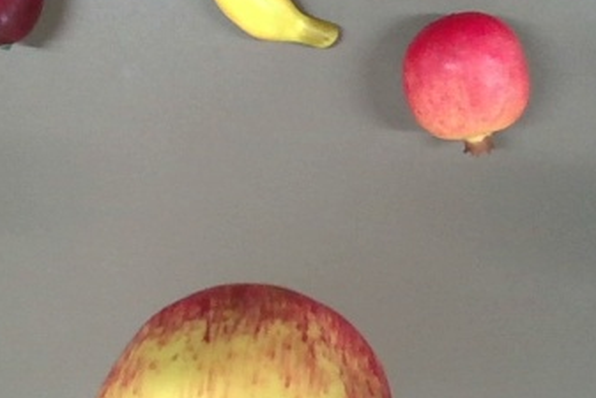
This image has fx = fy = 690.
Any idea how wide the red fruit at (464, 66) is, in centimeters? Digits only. 7.6
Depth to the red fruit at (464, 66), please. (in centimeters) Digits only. 39.0
